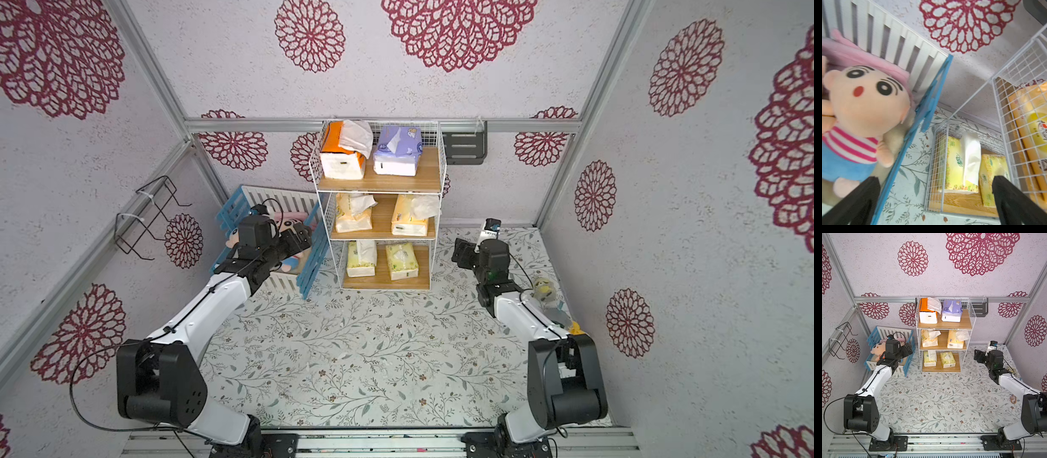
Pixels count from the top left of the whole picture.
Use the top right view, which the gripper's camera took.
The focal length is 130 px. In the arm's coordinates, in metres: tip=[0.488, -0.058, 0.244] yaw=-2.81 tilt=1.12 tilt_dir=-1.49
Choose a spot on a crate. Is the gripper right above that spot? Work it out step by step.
Crate: pixel (933, 101)
Where the gripper would land: (888, 195)
Gap right in the image ~ 0.007 m
Gap up in the image ~ 0.100 m
Image right, in the arm's axes = (cos(yaw), sin(yaw)) = (cos(-2.81), sin(-2.81)) = (-0.946, -0.326)
Image up, in the arm's axes = (-sin(yaw), cos(yaw)) = (0.326, -0.946)
Move = gap right * image right + gap up * image up = 0.007 * (-0.946, -0.326) + 0.100 * (0.326, -0.946) = (0.026, -0.097) m
Target = tip + move = (0.488, -0.058) + (0.026, -0.097) = (0.514, -0.155) m
Length of the move = sqrt(0.026**2 + (-0.097)**2) = 0.100 m
Lined up (within 0.02 m)? 0.100 >= 0.02, so no
